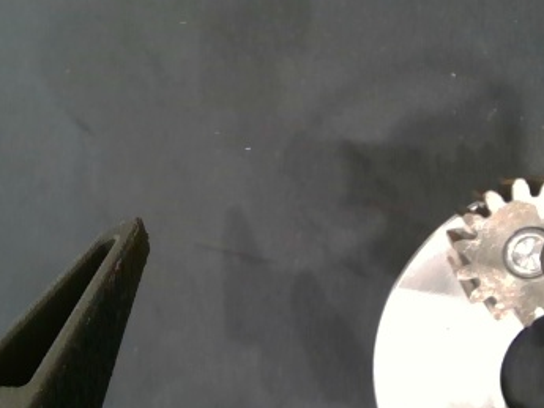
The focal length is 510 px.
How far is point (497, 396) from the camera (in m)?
0.18
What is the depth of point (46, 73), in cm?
19.3
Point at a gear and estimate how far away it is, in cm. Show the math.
Position in the image: (497, 243)
Edge pixels: (491, 310), (529, 188)
Size in the image = √((529 − 491)² + (310 − 188)²) = 128 px
Actual size ≈ 3.8 cm
Distance from the camera = focal length × actual size ÷ size in the image = 510 × 3.8 ÷ 128 = 15.1 cm
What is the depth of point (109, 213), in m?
0.20
